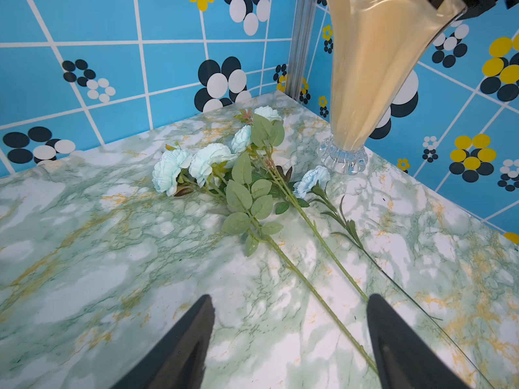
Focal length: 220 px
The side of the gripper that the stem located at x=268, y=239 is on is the left.
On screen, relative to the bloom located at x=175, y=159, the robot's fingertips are lower.
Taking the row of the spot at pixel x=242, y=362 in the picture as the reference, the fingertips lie above it.
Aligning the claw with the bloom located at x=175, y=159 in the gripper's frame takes 17 centimetres left and 4 centimetres down.
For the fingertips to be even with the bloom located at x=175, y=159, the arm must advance 26 centimetres.
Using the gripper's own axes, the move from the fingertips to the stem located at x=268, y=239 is 3 centimetres left, 13 centimetres down and 19 centimetres forward.
